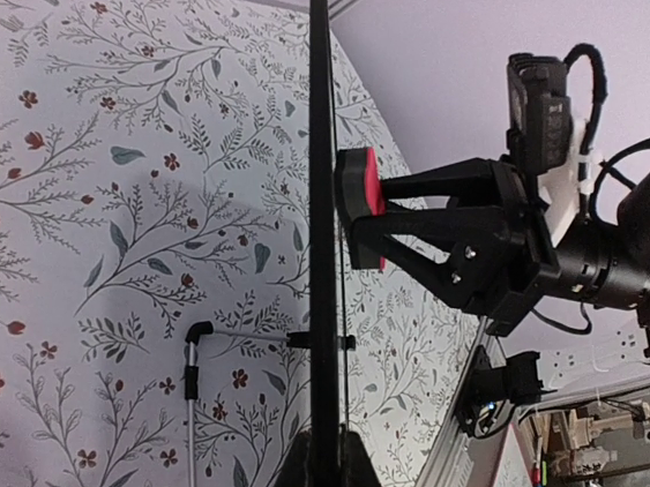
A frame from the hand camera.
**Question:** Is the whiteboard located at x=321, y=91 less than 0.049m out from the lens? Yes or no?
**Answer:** No.

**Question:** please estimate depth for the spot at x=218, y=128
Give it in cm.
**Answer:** Approx. 39.2cm.

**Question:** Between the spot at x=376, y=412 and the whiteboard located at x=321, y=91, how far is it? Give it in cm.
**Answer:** Approx. 41.0cm.

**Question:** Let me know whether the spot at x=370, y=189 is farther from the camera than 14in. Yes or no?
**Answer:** No.

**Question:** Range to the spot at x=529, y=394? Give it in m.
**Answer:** Approx. 0.538m.

